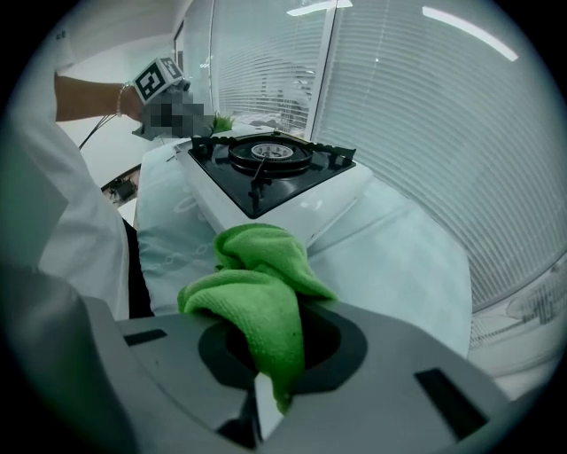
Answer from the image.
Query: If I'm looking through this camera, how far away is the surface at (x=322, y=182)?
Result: Somewhere near 15.4 centimeters.
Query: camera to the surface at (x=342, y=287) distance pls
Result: Maybe 15.3 centimeters.
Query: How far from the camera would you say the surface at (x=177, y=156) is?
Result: About 17.4 centimeters.
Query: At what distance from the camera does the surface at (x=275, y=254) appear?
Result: Looks like 9.6 centimeters.
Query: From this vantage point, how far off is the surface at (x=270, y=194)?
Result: The depth is 12.6 centimeters.
